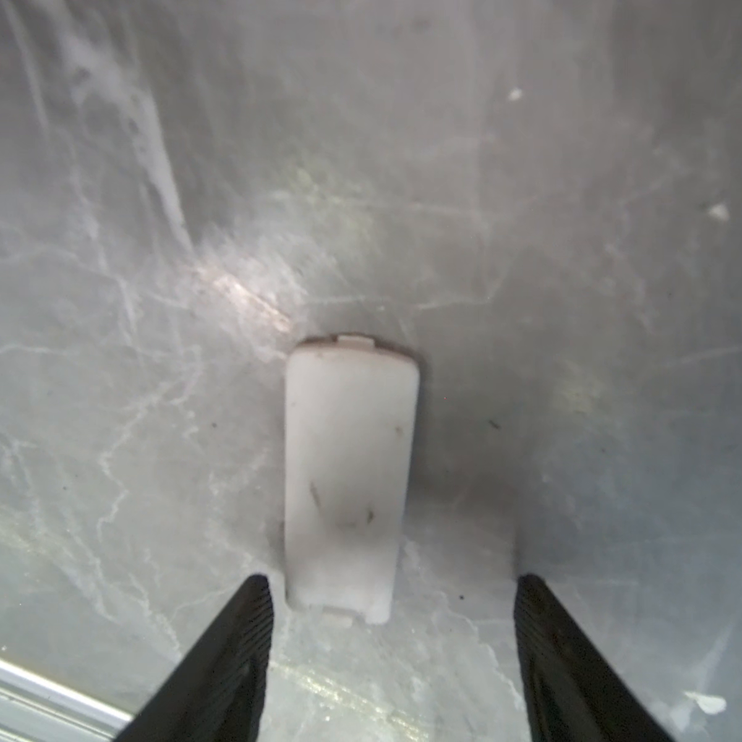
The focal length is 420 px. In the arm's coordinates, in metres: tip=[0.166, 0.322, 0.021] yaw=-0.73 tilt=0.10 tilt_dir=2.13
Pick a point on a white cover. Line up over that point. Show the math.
White cover: pixel (351, 475)
Where the gripper would land: (396, 597)
Error right in the image ≈ -0.009 m
Error up in the image ≈ 0.031 m
Image right, in the arm's axes = (cos(yaw), sin(yaw)) = (cos(-0.73), sin(-0.73)) = (0.745, -0.667)
Image up, in the arm's axes = (-sin(yaw), cos(yaw)) = (0.667, 0.745)
Move = error right × image right + error up × image up = -0.009 × (0.745, -0.667) + 0.031 × (0.667, 0.745) = (0.014, 0.029) m
Goal = tip + move = (0.166, 0.322) + (0.014, 0.029) = (0.180, 0.351) m
Distance to move = √(0.014² + 0.029²) = 0.032 m
Lined up before moving (within 0.02 m)? 0.032 ≥ 0.02, so no
